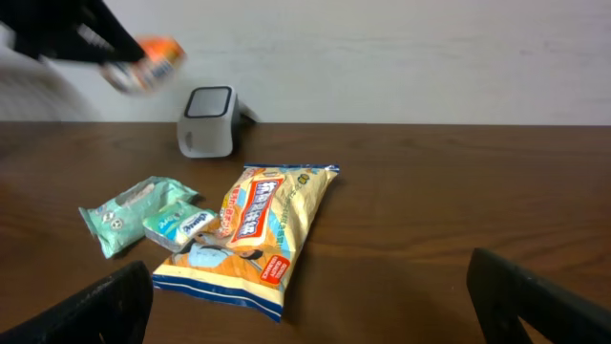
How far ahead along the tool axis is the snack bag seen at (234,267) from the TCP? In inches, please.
Roughly 5.0 inches.
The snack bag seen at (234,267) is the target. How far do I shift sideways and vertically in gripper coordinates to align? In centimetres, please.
The gripper should go 5.7 centimetres left and 10.7 centimetres down.
